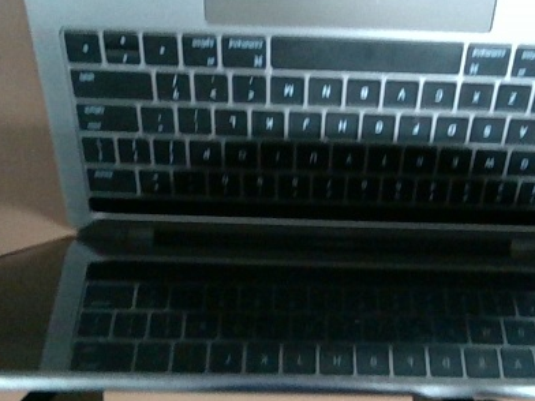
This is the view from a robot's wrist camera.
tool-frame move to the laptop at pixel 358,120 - 1.7 inches right / 2.7 inches up / 4.4 inches forward
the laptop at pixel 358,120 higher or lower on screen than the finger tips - higher
